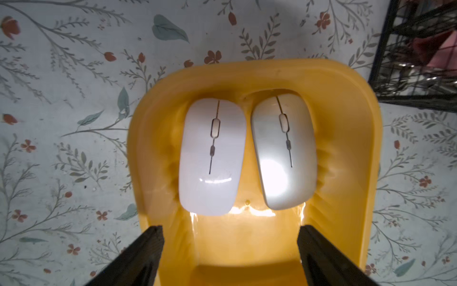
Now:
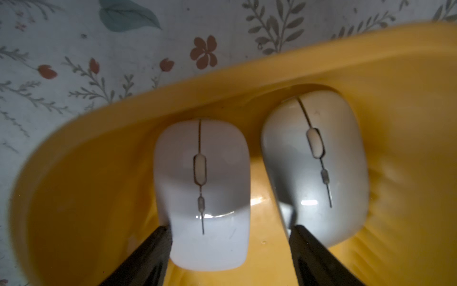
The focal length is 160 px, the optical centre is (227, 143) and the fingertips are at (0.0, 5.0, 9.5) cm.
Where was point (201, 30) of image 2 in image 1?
[212, 46]
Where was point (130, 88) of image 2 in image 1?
[162, 74]
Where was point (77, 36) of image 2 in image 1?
[135, 38]
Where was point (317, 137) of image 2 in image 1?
[285, 119]
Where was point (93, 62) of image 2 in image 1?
[141, 55]
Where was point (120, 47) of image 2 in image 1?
[160, 49]
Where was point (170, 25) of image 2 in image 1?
[194, 41]
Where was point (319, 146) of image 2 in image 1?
[285, 125]
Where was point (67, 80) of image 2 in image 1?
[122, 64]
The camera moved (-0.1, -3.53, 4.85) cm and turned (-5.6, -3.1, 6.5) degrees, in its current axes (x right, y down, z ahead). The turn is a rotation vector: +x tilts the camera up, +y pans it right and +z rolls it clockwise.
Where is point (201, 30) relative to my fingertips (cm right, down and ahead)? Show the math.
In image 1: (212, 46)
Lens distortion: small
Corrected for the turn = (212, 46) rotated by (5.6, 3.1, -6.5) degrees = (208, 26)
Parallax in x = 208 - 201 = 7 px, too small to triangulate
Estimated depth ~ 8.9 cm
Right of the camera ~ -1.5 cm
Down from the camera ~ -5.9 cm
From the fingertips = (right, down, depth) - fingertips = (-1.5, -5.9, 8.9) - (0.0, 5.0, 9.5) = (-1.5, -10.9, -0.6) cm
Would closing now pinch that exact spot? no
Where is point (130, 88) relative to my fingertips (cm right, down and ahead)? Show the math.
In image 1: (162, 74)
Lens distortion: small
Corrected for the turn = (162, 74) rotated by (5.6, 3.1, -6.5) degrees = (161, 64)
Parallax in x = 161 - 130 = 31 px
Pixels from centre = 161 - 227 = -66 px
Depth = (focal length * move right - pixels from centre * move ahead) / parallax = (160 * (-0.1) - (-66) * 4.85) / 31 = (-16 - (-320.1)) / 31 = 304.1 / 31 = 9.8 cm
Right of the camera ~ -5.9 cm
Down from the camera ~ -3.2 cm
From the fingertips = (right, down, depth) - fingertips = (-5.9, -3.2, 9.8) - (0.0, 5.0, 9.5) = (-5.9, -8.2, 0.3) cm
Would closing now pinch that exact spot? no
